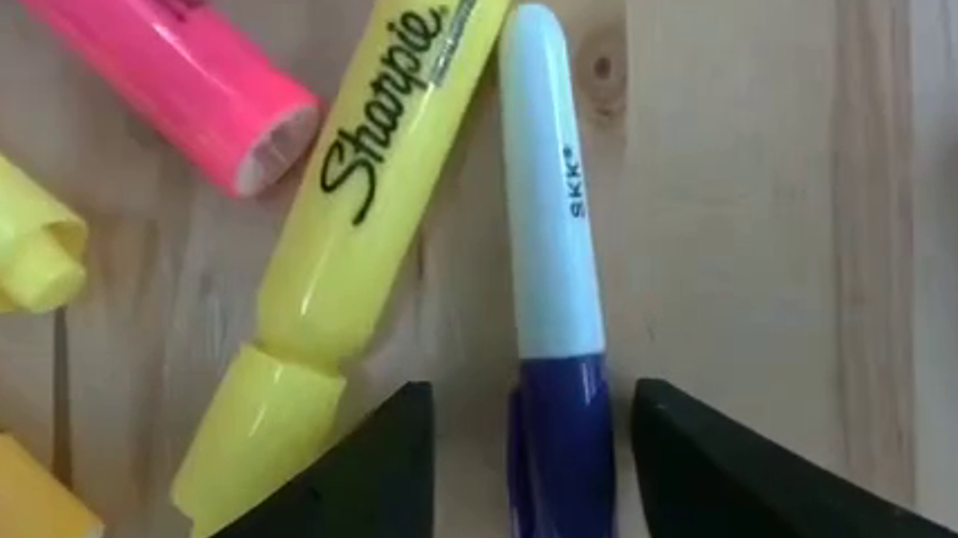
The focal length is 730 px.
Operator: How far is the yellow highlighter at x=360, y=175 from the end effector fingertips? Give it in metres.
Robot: 0.05m.
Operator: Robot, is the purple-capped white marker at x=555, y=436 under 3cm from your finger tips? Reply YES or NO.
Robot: YES.
